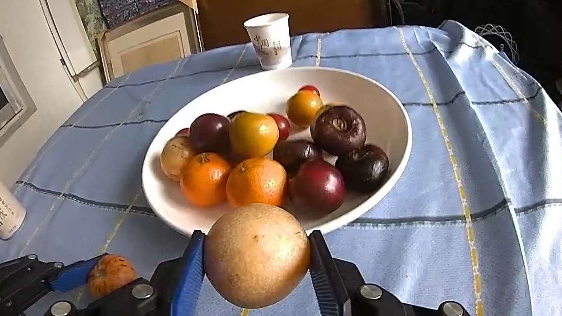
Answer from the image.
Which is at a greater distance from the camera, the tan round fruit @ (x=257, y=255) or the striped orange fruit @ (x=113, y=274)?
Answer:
The striped orange fruit.
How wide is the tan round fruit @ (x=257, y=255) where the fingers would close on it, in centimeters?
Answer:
4.3 cm.
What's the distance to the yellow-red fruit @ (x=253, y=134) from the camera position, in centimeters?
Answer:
21.7 cm.
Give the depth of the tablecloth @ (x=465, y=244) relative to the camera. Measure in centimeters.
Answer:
16.3 cm.
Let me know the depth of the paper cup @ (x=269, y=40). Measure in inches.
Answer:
16.5 in.
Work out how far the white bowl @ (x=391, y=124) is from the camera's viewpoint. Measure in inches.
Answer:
9.6 in.
